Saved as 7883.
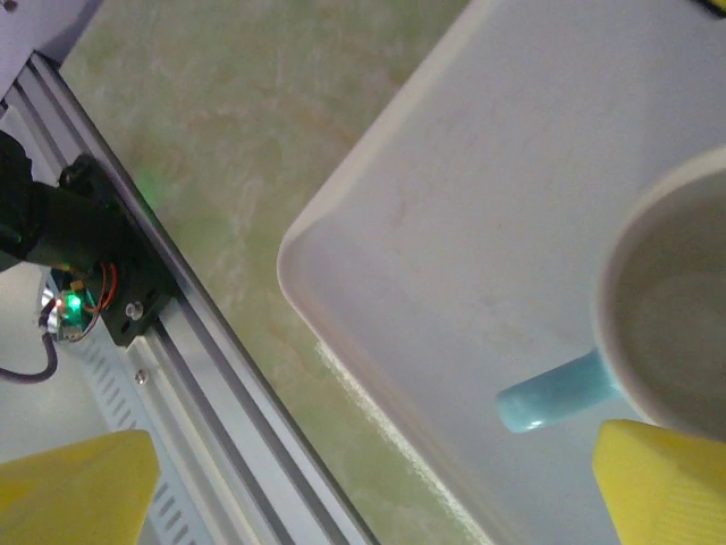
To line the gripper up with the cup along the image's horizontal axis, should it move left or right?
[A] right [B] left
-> A
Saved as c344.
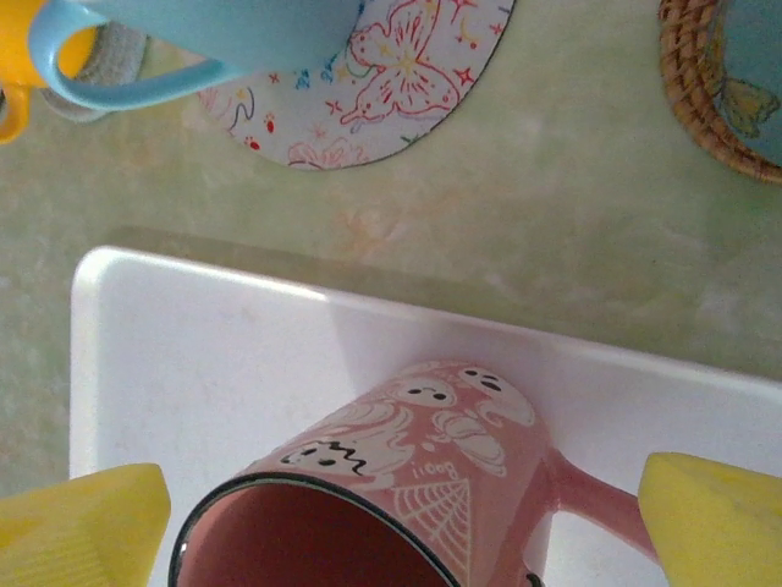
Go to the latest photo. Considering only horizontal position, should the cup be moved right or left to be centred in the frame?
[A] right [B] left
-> A
